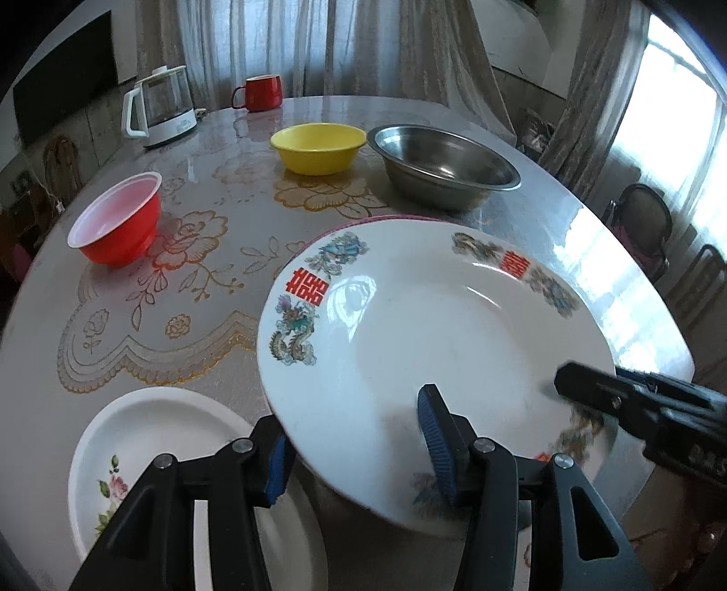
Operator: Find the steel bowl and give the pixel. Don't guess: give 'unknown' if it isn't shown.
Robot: (x=443, y=165)
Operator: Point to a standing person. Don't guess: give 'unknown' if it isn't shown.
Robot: unknown
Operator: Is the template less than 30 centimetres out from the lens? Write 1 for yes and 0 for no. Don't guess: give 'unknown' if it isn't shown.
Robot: unknown
